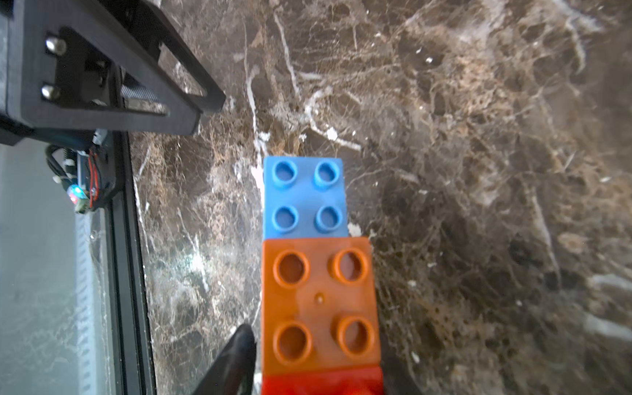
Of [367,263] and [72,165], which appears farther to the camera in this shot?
[72,165]

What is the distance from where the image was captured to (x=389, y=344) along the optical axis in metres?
0.14

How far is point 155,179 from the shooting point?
0.26 m

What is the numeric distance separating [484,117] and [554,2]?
60mm

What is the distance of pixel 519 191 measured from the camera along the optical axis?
0.400ft

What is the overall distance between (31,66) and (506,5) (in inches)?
9.27

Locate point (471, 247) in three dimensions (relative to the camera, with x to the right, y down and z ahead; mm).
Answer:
(78, 23, 127)

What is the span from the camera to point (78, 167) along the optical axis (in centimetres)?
31.3

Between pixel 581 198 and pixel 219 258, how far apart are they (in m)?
0.22

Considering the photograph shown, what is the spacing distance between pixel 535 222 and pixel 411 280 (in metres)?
0.06

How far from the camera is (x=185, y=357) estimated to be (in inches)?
7.91

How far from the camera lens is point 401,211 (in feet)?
0.47

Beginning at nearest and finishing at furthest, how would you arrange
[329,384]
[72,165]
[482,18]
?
[329,384]
[482,18]
[72,165]

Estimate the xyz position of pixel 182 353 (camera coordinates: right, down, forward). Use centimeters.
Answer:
(-11.3, 12.3, 20.3)

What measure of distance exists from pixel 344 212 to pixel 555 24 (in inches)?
5.60

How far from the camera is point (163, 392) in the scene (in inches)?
8.15

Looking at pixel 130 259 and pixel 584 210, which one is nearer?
pixel 584 210

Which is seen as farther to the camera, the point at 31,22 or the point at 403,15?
the point at 403,15

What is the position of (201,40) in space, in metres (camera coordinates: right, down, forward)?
(-0.122, -0.156, 0.254)

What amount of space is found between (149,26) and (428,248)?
22.9cm

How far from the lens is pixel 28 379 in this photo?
312mm

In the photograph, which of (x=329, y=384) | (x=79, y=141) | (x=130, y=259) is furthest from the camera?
(x=79, y=141)

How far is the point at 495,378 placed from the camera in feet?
0.38
